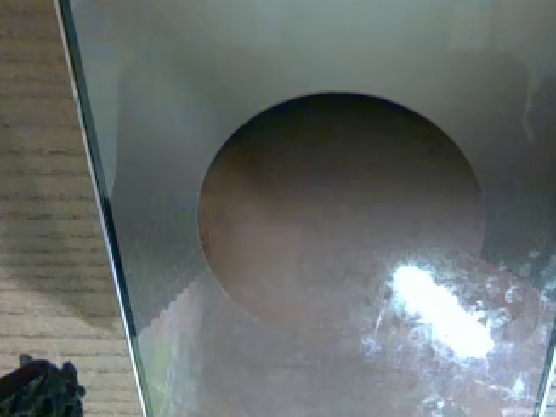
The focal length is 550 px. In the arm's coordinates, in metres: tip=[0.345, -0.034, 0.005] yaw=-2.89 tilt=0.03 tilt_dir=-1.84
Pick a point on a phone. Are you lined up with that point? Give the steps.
Phone: at (347, 51)
Spot straight below the gripper: (333, 362)
Gap right in the picture ≈ 0.002 m
Gap up in the picture ≈ 0.056 m
Picture right, in the arm's axes = (cos(yaw), sin(yaw)) = (cos(-2.89), sin(-2.89)) = (-0.969, -0.249)
Picture up, in the arm's axes = (-sin(yaw), cos(yaw)) = (0.249, -0.969)
Move = gap right * picture right + gap up * picture up = 0.002 * (-0.969, -0.249) + 0.056 * (0.249, -0.969) = (0.012, -0.055) m
New position = tip + move = (0.345, -0.034) + (0.012, -0.055) = (0.357, -0.089) m
Distance to move = sqrt(0.012^2 + (-0.055)^2) = 0.056 m
Lined up (within 0.02 m)? 0.056 >= 0.02, so no
